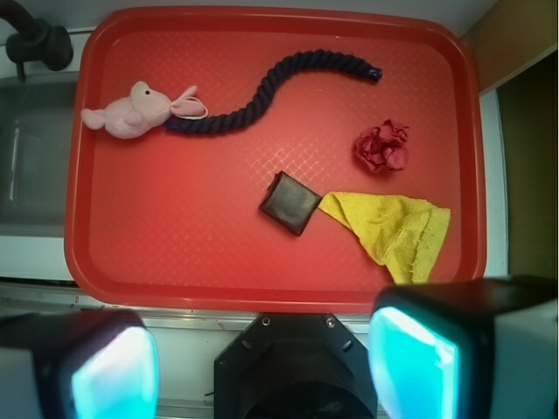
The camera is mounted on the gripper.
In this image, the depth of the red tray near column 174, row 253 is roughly 27 centimeters.
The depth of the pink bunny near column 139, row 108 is 25 centimeters.
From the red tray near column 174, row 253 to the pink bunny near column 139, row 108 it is 13 centimeters.
